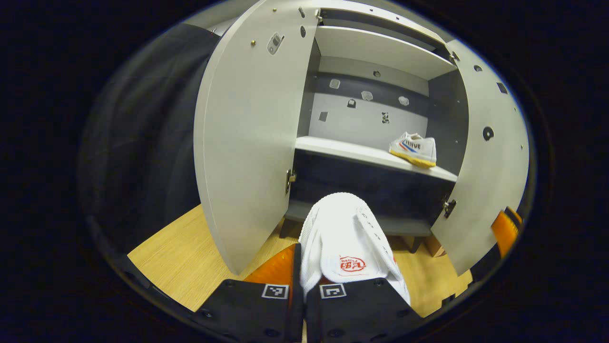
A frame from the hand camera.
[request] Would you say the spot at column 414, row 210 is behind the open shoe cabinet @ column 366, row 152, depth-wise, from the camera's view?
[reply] yes
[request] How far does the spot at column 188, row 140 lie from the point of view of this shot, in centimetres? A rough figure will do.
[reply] ~71 centimetres
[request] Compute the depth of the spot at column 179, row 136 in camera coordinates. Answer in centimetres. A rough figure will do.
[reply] ~65 centimetres
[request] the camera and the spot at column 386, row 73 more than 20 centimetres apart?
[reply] yes
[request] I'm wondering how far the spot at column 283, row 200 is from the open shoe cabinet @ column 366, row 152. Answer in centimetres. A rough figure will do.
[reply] ~25 centimetres
